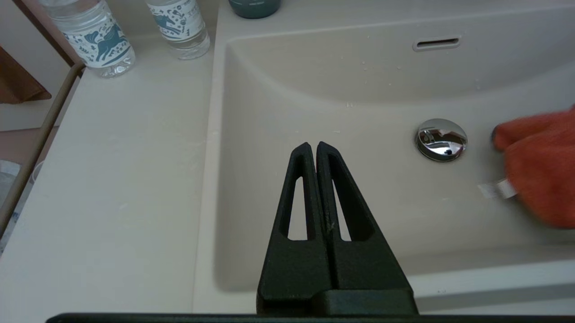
Query: Where in the image do you see the drain plug, and how far from the camera (in inches)? Not visible? Then just say "not visible".
Result: column 441, row 138, 16 inches
Query: Could you check if the spot at column 99, row 241 is closer to the camera than 8 inches?
Result: nope
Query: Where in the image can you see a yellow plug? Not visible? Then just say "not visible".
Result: not visible
